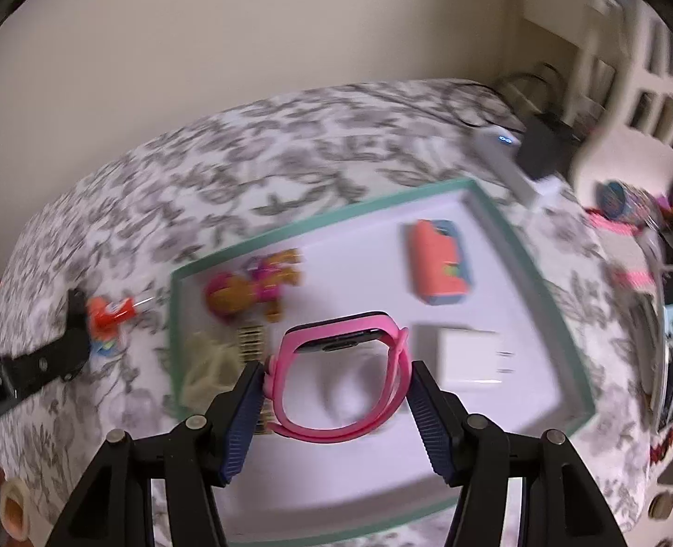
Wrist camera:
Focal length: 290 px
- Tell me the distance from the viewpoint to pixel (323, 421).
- 7.1in.
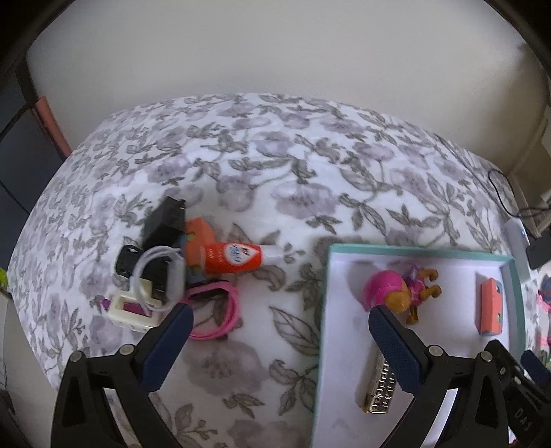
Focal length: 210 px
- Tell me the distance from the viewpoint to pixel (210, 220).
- 9.1in.
